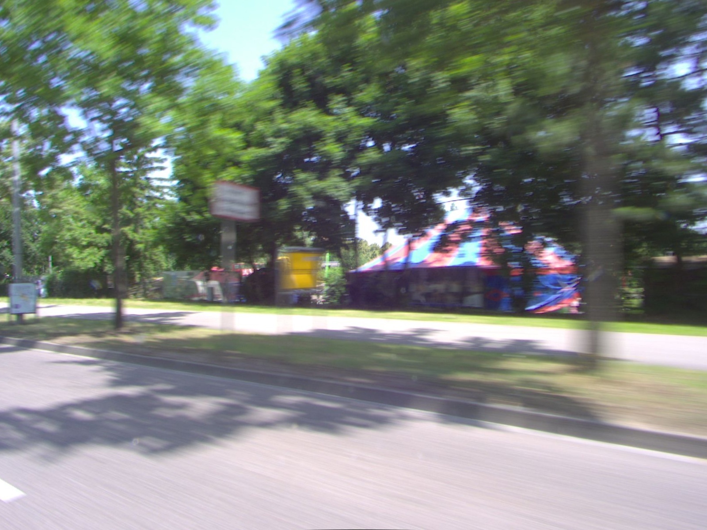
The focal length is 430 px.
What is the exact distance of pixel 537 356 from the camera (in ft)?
22.3

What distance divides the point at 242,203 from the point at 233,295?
799 inches

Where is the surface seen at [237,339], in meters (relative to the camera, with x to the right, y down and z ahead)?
(-2.43, 1.50, 9.07)

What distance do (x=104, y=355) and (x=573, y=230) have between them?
14008 millimetres

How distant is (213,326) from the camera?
447 inches

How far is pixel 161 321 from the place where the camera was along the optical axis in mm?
12626

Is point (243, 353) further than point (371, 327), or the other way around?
point (371, 327)

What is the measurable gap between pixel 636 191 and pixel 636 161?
3102 mm

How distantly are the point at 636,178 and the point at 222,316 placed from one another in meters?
13.9

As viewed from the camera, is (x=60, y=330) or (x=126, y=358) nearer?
(x=126, y=358)

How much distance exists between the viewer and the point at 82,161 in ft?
32.2

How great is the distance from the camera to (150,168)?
41.1 feet

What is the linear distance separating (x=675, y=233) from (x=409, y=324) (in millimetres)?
11367

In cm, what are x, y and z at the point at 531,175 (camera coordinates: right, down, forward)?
(551, -267, 1338)

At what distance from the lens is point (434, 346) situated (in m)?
8.10

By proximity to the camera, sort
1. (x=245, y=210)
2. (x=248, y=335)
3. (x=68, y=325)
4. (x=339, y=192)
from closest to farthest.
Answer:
(x=245, y=210), (x=248, y=335), (x=68, y=325), (x=339, y=192)

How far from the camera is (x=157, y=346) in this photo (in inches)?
328

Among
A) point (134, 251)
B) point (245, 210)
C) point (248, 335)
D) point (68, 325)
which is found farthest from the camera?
point (134, 251)

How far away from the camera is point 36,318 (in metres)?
14.4

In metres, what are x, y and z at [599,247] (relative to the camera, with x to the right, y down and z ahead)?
(2.89, -0.20, 5.07)

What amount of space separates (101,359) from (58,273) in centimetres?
3316

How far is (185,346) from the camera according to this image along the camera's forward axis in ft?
27.3
